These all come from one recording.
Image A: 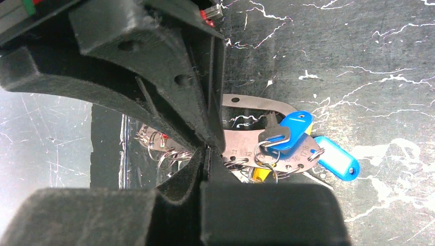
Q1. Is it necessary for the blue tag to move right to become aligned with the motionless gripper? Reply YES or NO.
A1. NO

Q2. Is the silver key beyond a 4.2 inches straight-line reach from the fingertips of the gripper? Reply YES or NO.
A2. NO

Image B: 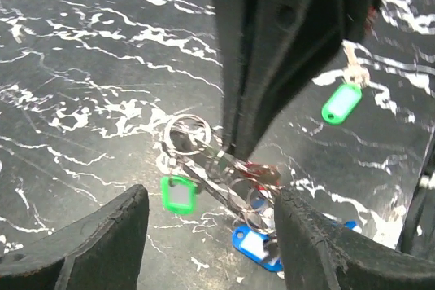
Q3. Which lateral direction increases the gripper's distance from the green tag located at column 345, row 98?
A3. left

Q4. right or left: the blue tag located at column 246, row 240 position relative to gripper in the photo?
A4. right

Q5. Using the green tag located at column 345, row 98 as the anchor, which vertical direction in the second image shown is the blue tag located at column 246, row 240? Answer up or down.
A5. down

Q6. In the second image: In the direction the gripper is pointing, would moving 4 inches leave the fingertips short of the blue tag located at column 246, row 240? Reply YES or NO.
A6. NO

